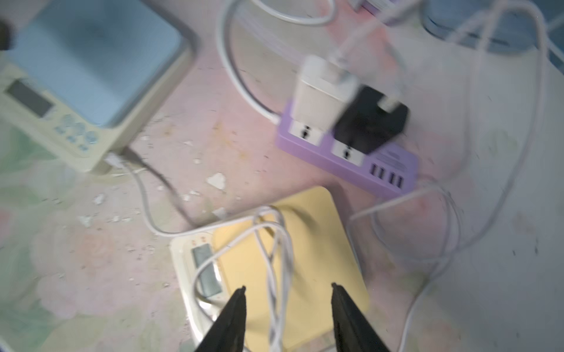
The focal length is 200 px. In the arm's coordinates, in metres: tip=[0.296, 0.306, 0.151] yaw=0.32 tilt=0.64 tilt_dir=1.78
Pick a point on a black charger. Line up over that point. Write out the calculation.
Black charger: pixel (367, 126)
Spot straight below the gripper: (277, 257)
Gap right in the picture ≈ 0.079 m
Gap up in the picture ≈ 0.112 m
Picture right, in the arm's axes = (cos(yaw), sin(yaw)) = (cos(0.32), sin(0.32)) = (0.949, 0.315)
Picture up, in the arm's axes = (-sin(yaw), cos(yaw)) = (-0.315, 0.949)
Move = gap right × picture right + gap up × picture up = 0.079 × (0.949, 0.315) + 0.112 × (-0.315, 0.949) = (0.040, 0.131) m
New position = tip + move = (0.296, 0.306) + (0.040, 0.131) = (0.336, 0.437) m
Length of the move = √(0.040² + 0.131²) = 0.137 m
Lined up before moving (within 0.02 m)? 0.137 ≥ 0.02, so no
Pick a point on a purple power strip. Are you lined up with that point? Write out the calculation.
Purple power strip: pixel (386, 172)
Spot straight below the gripper: (277, 257)
Gap right in the picture ≈ 0.120 m
Gap up in the picture ≈ 0.081 m
Picture right, in the arm's axes = (cos(yaw), sin(yaw)) = (cos(0.32), sin(0.32)) = (0.949, 0.315)
Picture up, in the arm's axes = (-sin(yaw), cos(yaw)) = (-0.315, 0.949)
Move = gap right × picture right + gap up × picture up = 0.120 × (0.949, 0.315) + 0.081 × (-0.315, 0.949) = (0.088, 0.115) m
New position = tip + move = (0.296, 0.306) + (0.088, 0.115) = (0.384, 0.421) m
Length of the move = √(0.088² + 0.115²) = 0.145 m
Lined up (within 0.02 m)? 0.145 ≥ 0.02, so no
